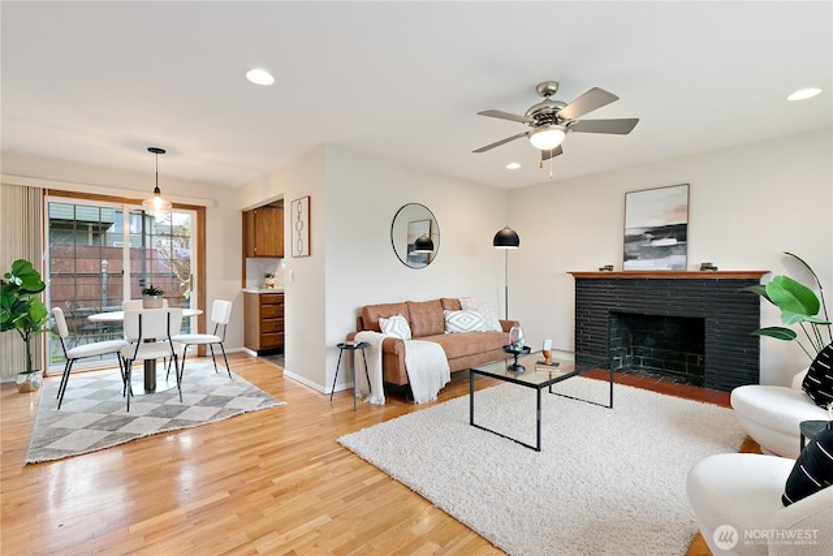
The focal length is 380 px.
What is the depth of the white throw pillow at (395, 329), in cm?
404.3
